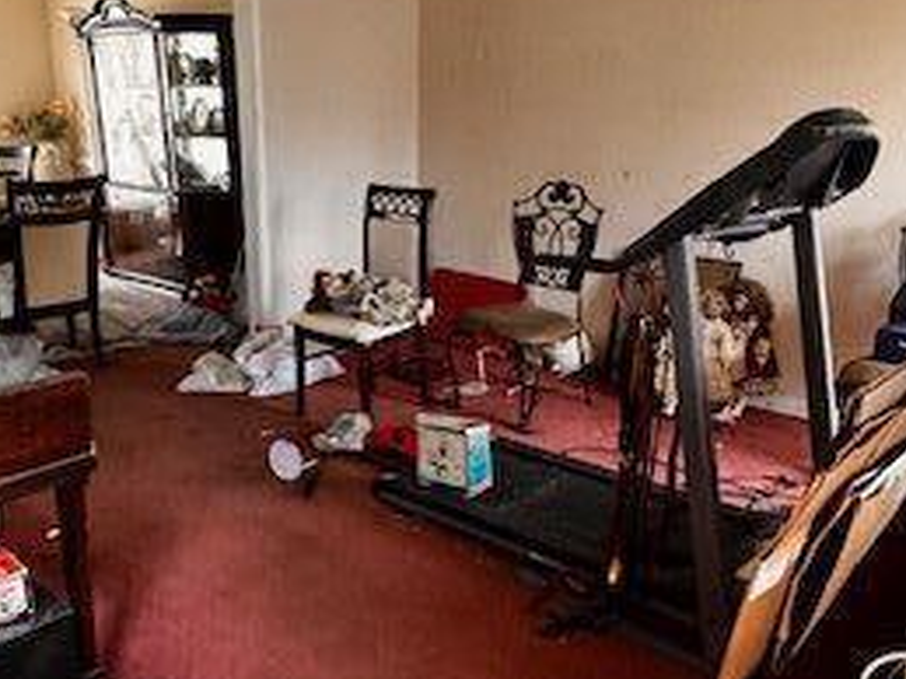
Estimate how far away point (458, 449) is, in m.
3.01
